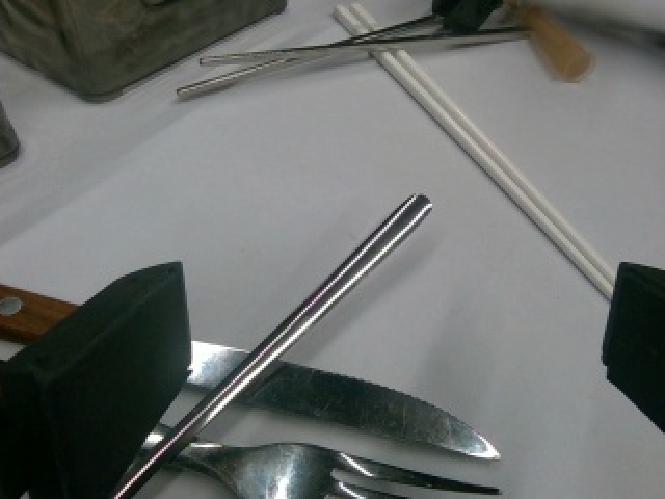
fork position in the image:
(300, 468)
the point at (516, 86) z distance from camera (mm):
270
the steel handle at (331, 290) depth (from camera) (mm):
158
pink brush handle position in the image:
not in this picture
serrated knife position in the image:
(352, 400)
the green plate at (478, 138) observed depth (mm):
not found
